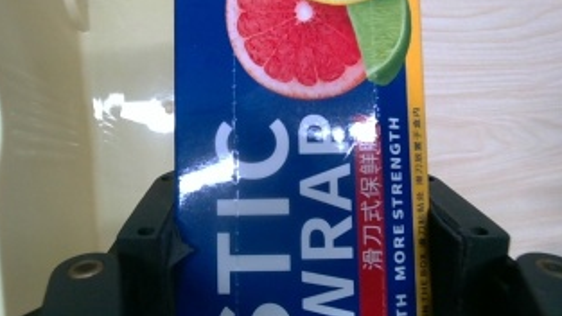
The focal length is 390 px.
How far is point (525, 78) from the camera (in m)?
0.398
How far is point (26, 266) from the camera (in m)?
0.204
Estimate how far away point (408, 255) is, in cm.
8.0
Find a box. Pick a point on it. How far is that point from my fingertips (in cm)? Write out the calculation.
Where the fingertips would meet: at (288, 198), depth: about 11.4 cm
Box: at (300, 131), depth: about 8.2 cm
Forward = object depth - fingertip depth = 8.2 - 11.4 = -3.2 cm
Right of the fingertips: about 0.0 cm
Down from the fingertips: about -1.6 cm
Distance = sqrt(forward^2 + right^2 + down^2) = sqrt((-3.2)^2 + 0.0^2 + (-1.6)^2) = 3.6 cm
